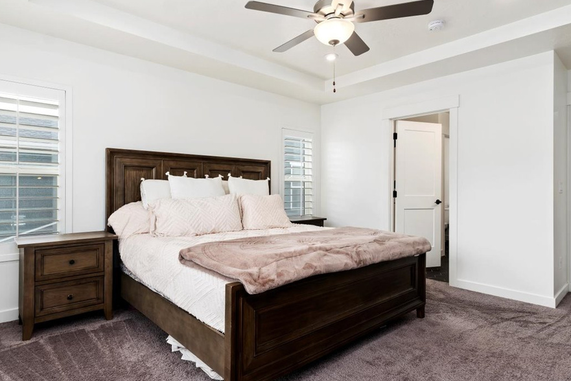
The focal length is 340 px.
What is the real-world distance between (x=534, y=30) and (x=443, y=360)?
2847mm

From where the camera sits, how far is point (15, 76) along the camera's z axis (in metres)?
2.84

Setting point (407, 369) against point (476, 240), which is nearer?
point (407, 369)

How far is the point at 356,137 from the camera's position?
16.6 feet

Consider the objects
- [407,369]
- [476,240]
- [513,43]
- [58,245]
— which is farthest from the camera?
[476,240]

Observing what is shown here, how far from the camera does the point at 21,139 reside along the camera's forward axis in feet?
9.37

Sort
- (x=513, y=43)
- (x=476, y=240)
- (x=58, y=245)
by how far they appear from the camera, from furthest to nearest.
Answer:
1. (x=476, y=240)
2. (x=513, y=43)
3. (x=58, y=245)

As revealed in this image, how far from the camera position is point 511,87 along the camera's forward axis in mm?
3588

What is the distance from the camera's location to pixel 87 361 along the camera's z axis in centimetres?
221

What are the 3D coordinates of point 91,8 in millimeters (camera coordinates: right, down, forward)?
(-1593, -1500, 2739)

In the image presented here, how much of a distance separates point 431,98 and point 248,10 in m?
2.56

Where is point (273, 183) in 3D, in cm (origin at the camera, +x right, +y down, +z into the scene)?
(-18, -11, 485)

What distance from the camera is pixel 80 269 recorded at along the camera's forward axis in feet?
9.00

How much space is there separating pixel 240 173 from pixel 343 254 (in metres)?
2.40

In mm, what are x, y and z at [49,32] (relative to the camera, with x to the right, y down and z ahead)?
(-2081, -1398, 2934)

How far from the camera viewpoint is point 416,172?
492 cm

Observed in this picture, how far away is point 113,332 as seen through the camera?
266 cm

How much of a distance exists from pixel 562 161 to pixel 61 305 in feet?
16.4

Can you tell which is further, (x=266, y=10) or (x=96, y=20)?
(x=96, y=20)

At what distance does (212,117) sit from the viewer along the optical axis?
4195 millimetres

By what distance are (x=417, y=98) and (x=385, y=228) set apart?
5.77 feet

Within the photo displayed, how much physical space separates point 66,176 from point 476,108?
4321 millimetres
